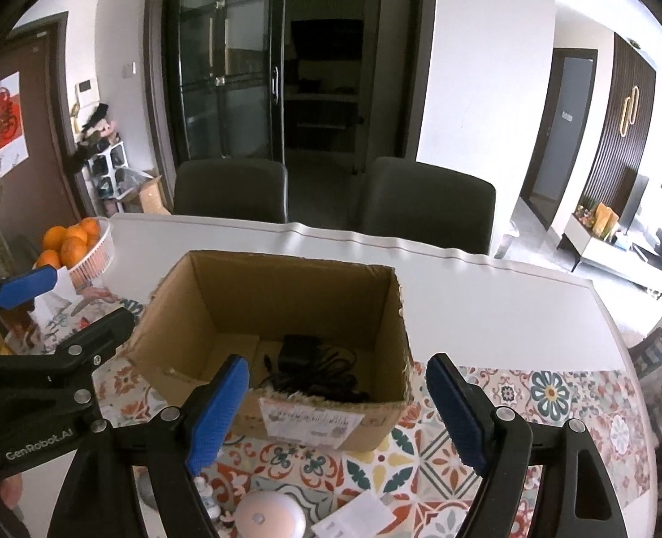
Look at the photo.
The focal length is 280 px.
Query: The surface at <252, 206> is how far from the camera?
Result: 662 millimetres.
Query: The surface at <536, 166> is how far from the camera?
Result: 2631 millimetres.
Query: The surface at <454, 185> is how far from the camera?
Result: 675 millimetres.
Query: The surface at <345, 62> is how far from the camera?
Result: 2236 millimetres.
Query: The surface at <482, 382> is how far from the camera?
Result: 330 millimetres.
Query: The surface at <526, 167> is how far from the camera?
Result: 1112 millimetres.
